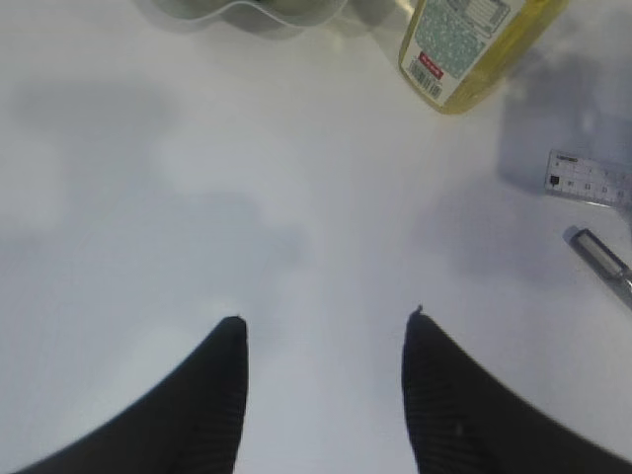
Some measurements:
Prompt: Looking at this photo, is the spot at (602, 356) farther from the camera than the bottle at (474, 44)?
A: Yes
B: No
Response: A

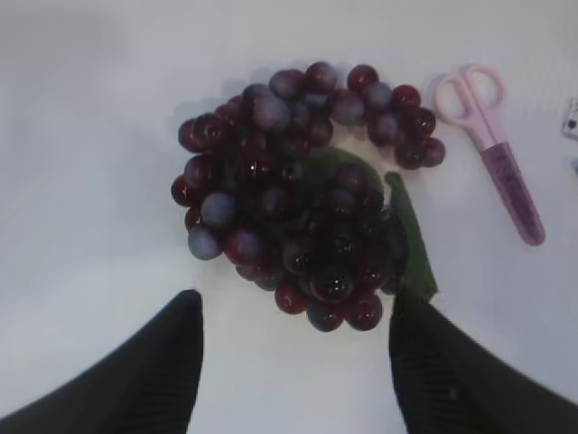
Prompt: Looking at this photo, is the grape at (302, 193) farther from the camera than the spot at (429, 231)?
A: No
B: Yes
Response: A

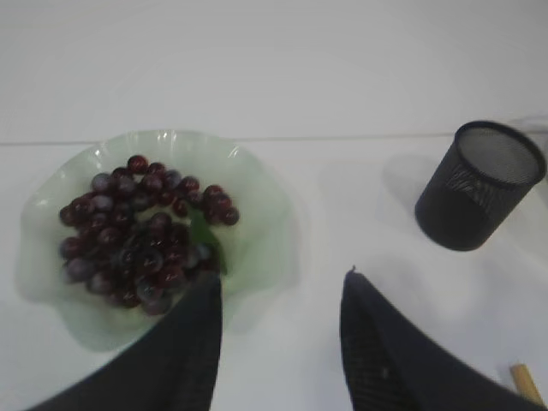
Prompt: Looking at this photo, is the pen holder at (479, 183) farther from the camera than the spot at (139, 267)?
A: No
B: Yes
Response: B

